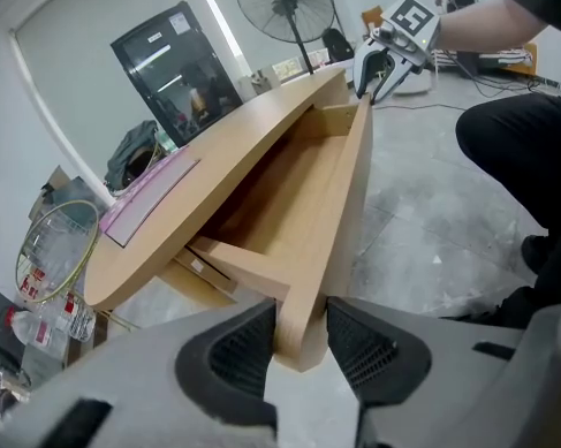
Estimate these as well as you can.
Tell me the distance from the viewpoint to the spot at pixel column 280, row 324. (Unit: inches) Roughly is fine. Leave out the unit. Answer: 4
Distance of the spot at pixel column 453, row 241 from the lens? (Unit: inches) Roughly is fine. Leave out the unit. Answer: 15
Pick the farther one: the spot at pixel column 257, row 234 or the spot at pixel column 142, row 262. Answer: spot at pixel column 257, row 234
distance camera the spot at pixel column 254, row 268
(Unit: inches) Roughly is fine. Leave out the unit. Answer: 5
